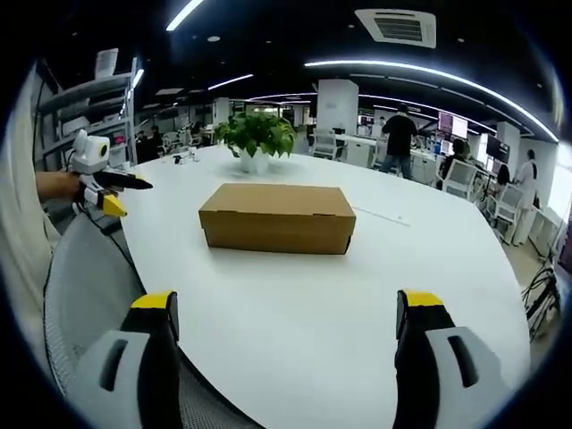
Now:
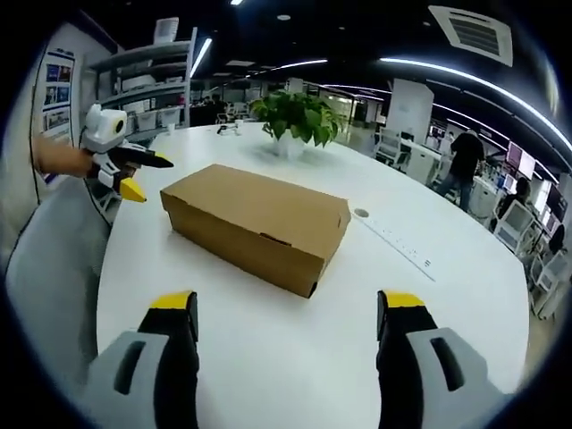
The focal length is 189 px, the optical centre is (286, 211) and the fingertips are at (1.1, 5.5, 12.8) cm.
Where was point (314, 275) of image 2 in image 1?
[349, 231]
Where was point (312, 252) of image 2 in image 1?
[348, 215]
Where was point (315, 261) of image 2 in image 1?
[350, 220]
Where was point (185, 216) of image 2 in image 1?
[229, 225]
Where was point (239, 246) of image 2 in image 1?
[287, 231]
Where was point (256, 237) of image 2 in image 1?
[309, 218]
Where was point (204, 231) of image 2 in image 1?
[248, 232]
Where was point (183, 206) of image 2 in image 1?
[232, 215]
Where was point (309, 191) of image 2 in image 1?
[309, 187]
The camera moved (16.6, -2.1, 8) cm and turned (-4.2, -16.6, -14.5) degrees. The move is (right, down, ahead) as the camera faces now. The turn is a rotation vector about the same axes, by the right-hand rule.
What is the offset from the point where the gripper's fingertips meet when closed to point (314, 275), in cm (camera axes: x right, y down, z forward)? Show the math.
Same point in image 1: (349, 231)
Lens distortion: small
Without the rotation = (349, 231) rotated by (4.2, 16.6, 14.5) degrees = (410, 244)
Parallax in x = 410 − 314 = 96 px
Pixels from centre = 410 − 286 = 124 px
Depth = (focal length × move right − pixels from centre × move ahead) / parallax = (189 × 16.6 − 124 × 8) / 96 = (3137.4 − 992) / 96 = 2145.4 / 96 = 22.3 cm
Right of the camera ≈ 3.4 cm
Down from the camera ≈ 8.0 cm
Offset = (right, down, depth) − fingertips = (3.4, 8.0, 22.3) − (1.1, 5.5, 12.8) = (2.3, 2.5, 9.5) cm
Would the fingertips close on that exact spot? no
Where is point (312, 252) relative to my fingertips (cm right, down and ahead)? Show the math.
Same point in image 1: (348, 215)
Lens distortion: small
Without the rotation = (348, 215) rotated by (4.2, 16.6, 14.5) degrees = (415, 226)
Parallax in x = 415 − 312 = 103 px
Pixels from centre = 415 − 286 = 129 px
Depth = (focal length × move right − pixels from centre × move ahead) / parallax = (189 × 16.6 − 129 × 8) / 103 = (3137.4 − 1032) / 103 = 2105.4 / 103 = 20.4 cm
Right of the camera ≈ 2.8 cm
Down from the camera ≈ 4.6 cm
Offset = (right, down, depth) − fingertips = (2.8, 4.6, 20.4) − (1.1, 5.5, 12.8) = (1.7, -0.9, 7.6) cm
Would the fingertips close on that exact spot? no
